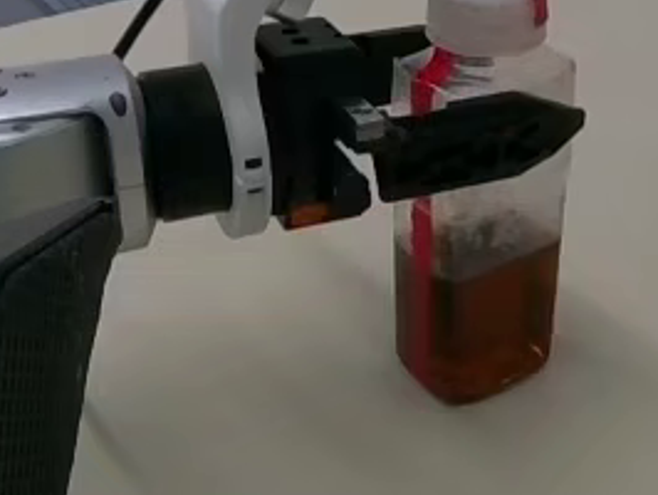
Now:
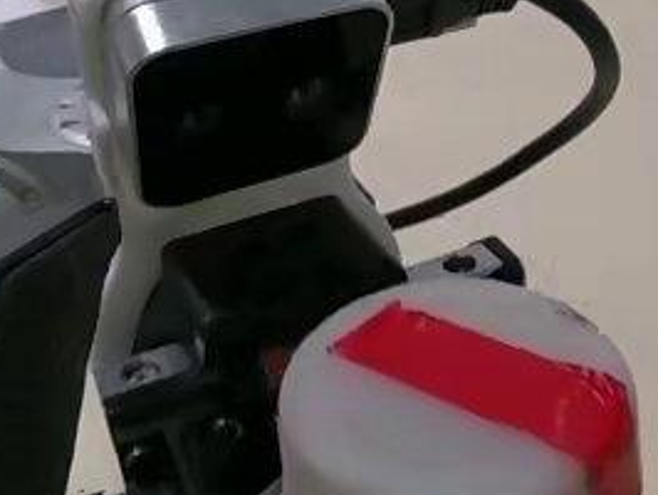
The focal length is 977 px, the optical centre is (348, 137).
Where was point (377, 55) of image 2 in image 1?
moved
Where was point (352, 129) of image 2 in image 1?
moved
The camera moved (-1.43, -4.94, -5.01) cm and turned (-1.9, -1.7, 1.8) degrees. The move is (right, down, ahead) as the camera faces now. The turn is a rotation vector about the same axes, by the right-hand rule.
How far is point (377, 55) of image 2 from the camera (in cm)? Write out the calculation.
Match in image 1: it moved, so can't triangulate
Estimated depth ≈ 15.8 cm
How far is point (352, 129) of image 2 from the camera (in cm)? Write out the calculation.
Match in image 1: it moved, so can't triangulate
Estimated depth ≈ 17.4 cm
